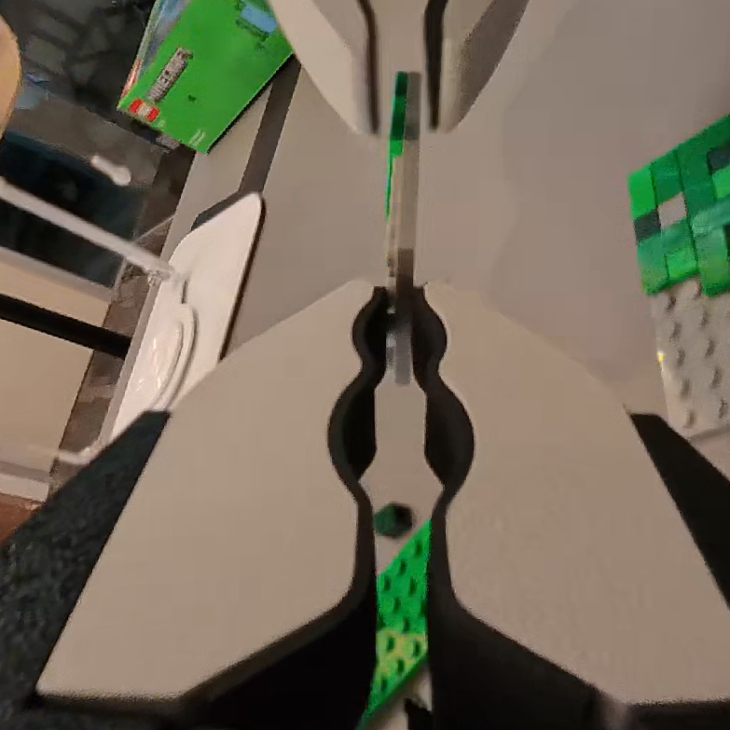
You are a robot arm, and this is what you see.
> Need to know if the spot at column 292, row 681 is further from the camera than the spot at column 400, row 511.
no
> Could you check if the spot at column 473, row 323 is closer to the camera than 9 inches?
yes
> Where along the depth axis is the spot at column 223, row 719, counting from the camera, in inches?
about 2.6 inches
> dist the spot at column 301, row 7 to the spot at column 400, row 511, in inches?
about 6.3 inches
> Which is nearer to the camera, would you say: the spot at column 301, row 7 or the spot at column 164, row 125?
the spot at column 301, row 7
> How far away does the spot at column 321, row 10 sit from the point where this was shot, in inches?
about 5.5 inches
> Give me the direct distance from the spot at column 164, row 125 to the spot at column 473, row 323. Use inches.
about 21.8 inches
